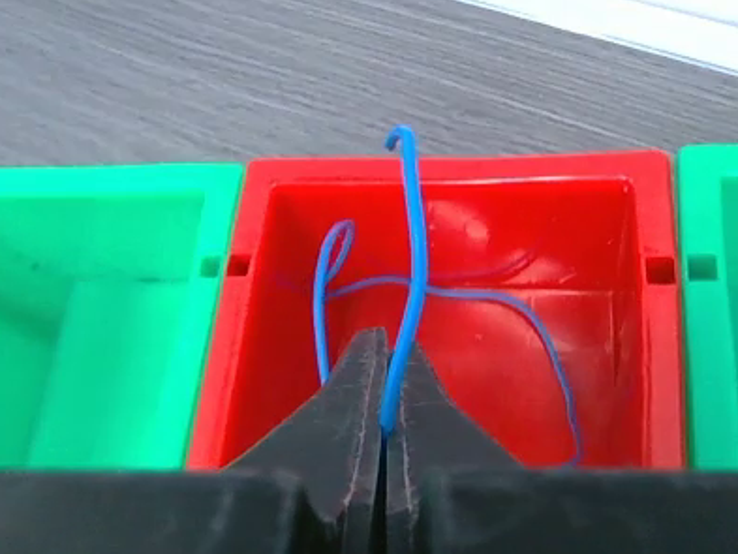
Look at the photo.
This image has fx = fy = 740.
<question>Give me the range from the camera to the spot at pixel (231, 260). In cm, please. Just the number.</question>
<answer>20.7</answer>
<question>Camera-to-spot at pixel (203, 66) range, in cm? Just the number.</question>
<answer>34.6</answer>
<question>Check whether the distance from the camera to the spot at pixel (211, 363) exceeds 40 cm.</question>
<answer>no</answer>
<question>If I'm looking through this camera, how far away is the spot at pixel (656, 303), in cm? Just the number.</question>
<answer>17.2</answer>
<question>Which is closer to the camera if you compare the spot at pixel (218, 335) and the spot at pixel (286, 25)?</question>
<answer>spot at pixel (218, 335)</answer>
<question>Depth of the spot at pixel (130, 113) from the viewer, in cm? Just the number.</question>
<answer>34.6</answer>
